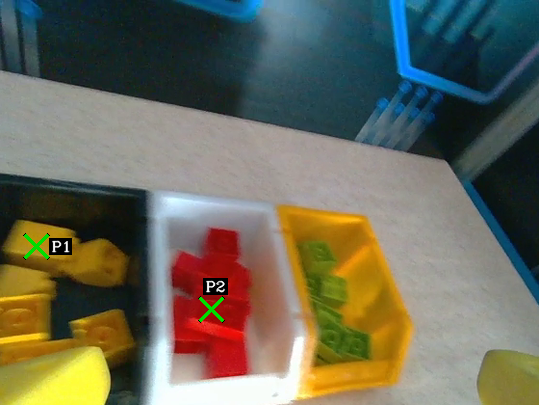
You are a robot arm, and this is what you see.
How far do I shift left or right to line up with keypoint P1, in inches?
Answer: left: 8.2 in
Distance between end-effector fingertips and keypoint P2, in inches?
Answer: around 9.0 in
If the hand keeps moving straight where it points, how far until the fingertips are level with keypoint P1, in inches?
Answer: around 7.6 in
